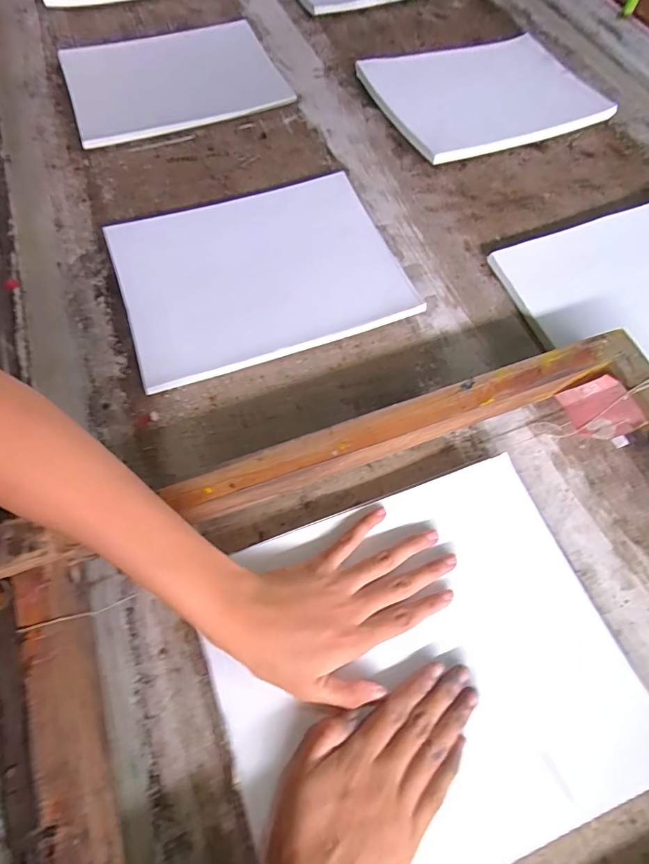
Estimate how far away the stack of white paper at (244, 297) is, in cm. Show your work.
Edges: (125, 311), (387, 244)
Actual size ≈ 28.4 cm
Apparent size = √((387 - 125)² + (311 - 244)²) = 270 px
Focal length ≈ 440 px
Depth = focal length × actual size / apparent size = 440 × 28.4 / 270 = 46.3 cm
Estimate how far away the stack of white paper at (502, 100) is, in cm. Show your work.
Edges: (356, 63), (615, 111)
Actual size ≈ 35.9 cm
Apparent size = √((615 - 356)² + (111 - 63)²) = 263 px
Depth = focal length × actual size / apparent size = 440 × 35.9 / 263 = 60.1 cm
